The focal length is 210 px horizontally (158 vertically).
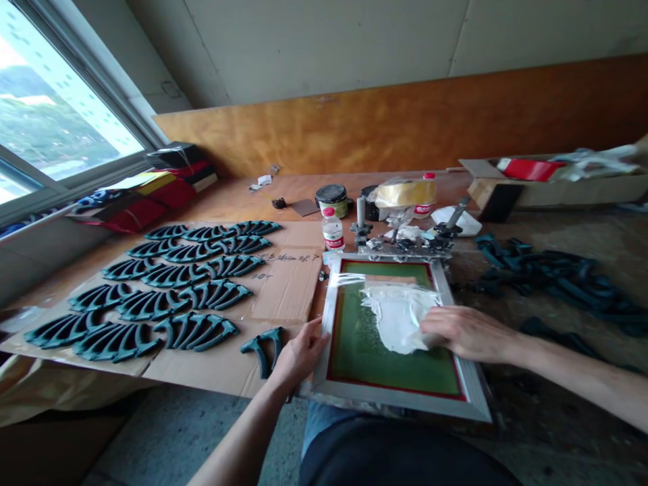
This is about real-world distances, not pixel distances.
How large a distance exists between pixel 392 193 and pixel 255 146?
1133 millimetres

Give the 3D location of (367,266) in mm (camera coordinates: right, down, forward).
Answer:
(109, 79, 531)

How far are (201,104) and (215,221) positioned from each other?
3.871 ft

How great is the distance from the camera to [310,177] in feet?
4.195

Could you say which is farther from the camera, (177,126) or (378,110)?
(177,126)

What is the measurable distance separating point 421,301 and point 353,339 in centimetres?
17.5

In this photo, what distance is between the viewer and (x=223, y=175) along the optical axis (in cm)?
144.3

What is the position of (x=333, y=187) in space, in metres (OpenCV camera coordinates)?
(0.036, -0.291, 0.802)

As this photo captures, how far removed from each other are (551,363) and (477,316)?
8.1 cm

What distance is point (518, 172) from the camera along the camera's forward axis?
2.279 feet

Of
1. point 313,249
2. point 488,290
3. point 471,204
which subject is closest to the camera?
point 488,290

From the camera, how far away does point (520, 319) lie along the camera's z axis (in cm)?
49.2

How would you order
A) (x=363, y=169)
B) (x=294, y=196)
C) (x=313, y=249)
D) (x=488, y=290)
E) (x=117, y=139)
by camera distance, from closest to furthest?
1. (x=488, y=290)
2. (x=313, y=249)
3. (x=294, y=196)
4. (x=363, y=169)
5. (x=117, y=139)

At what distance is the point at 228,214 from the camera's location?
3.292 ft

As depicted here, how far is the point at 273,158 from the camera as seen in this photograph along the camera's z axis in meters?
1.222

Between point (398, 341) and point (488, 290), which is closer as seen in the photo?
point (398, 341)

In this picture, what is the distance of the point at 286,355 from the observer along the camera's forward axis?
34.8 centimetres

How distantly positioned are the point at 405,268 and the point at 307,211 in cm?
59.2

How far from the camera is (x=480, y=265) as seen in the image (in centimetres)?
61.2

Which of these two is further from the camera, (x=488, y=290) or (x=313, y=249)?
(x=313, y=249)

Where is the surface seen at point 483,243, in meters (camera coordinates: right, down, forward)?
(0.506, 0.002, 0.663)

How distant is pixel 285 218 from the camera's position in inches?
36.54

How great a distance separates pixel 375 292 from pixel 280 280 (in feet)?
1.004
